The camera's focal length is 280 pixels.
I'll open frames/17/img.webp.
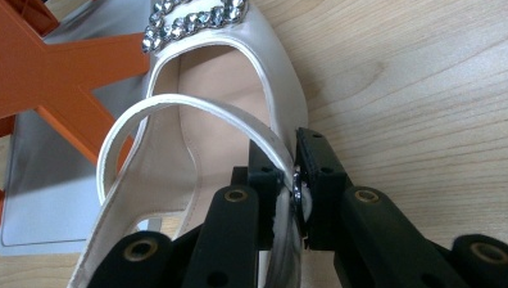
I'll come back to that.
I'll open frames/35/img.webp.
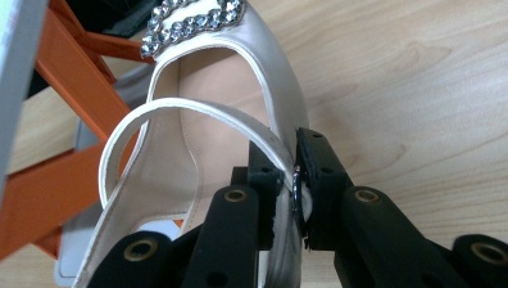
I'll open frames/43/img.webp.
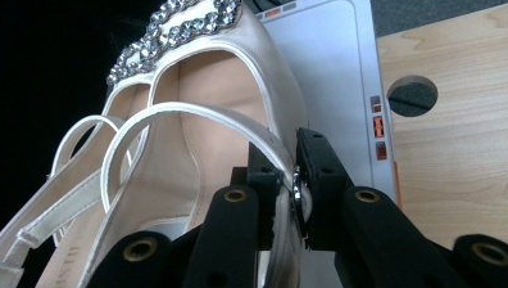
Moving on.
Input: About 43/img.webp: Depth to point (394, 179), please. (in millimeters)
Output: 139
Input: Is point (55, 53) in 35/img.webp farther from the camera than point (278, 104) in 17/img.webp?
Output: yes
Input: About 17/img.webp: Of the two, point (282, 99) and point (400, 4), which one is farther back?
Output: point (400, 4)
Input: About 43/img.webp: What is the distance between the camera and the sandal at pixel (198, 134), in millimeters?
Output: 151
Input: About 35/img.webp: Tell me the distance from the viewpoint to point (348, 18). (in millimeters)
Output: 243
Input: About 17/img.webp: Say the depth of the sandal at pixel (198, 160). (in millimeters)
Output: 168
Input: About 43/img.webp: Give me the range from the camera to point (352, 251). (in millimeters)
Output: 65
